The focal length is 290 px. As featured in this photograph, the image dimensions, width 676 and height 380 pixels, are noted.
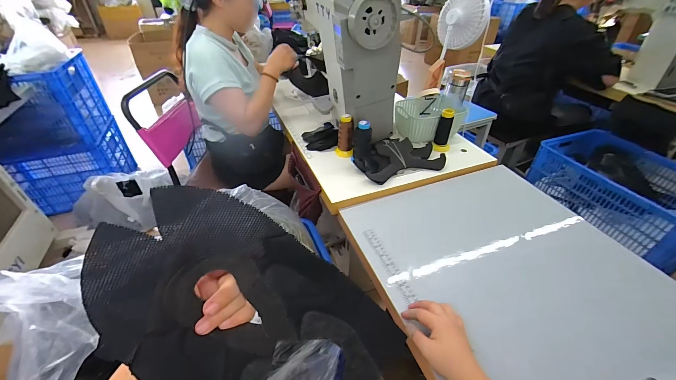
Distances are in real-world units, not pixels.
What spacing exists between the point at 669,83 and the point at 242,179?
1.839 metres

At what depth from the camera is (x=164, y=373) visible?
9.97 inches

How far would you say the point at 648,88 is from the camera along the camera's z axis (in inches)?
47.12

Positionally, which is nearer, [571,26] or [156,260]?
[156,260]

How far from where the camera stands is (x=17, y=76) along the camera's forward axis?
52.71 inches

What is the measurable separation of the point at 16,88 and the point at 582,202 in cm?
256.2

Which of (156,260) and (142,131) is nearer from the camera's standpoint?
(156,260)

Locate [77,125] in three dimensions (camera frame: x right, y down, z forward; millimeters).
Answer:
(-1387, -344, 1535)

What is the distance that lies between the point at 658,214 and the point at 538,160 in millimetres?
433

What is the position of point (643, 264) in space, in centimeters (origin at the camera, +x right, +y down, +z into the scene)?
(66.5, 16.2, 62.9)

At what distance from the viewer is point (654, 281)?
23.26 inches

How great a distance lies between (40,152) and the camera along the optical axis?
1539mm

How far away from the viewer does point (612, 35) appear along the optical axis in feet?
4.842

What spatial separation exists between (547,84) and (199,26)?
145.3 centimetres

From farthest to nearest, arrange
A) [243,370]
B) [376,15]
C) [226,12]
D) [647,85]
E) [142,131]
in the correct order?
[647,85], [142,131], [226,12], [376,15], [243,370]

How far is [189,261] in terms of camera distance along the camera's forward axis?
0.258 metres

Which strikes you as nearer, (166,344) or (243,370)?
(166,344)

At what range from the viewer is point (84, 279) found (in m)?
0.224

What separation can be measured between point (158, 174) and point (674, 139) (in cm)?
247.8

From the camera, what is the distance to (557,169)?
127.3cm

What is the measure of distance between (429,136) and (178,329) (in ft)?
2.711

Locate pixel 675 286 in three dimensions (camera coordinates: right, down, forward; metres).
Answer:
(0.641, 0.184, 0.547)

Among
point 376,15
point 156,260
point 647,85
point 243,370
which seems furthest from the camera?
point 647,85
